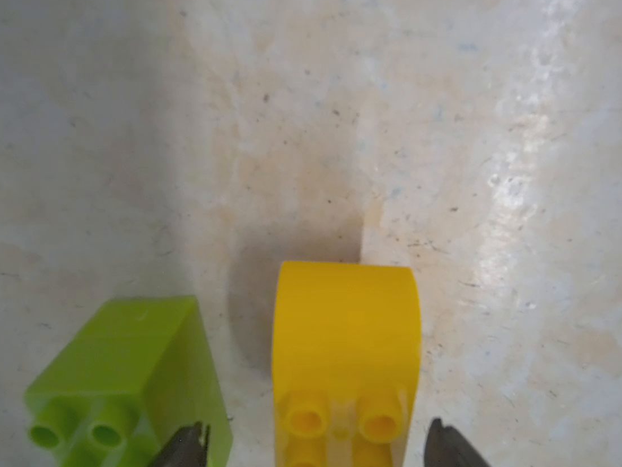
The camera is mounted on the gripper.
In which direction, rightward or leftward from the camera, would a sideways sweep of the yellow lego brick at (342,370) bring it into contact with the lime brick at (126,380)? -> leftward
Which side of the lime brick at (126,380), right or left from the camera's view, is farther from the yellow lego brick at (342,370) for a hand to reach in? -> left
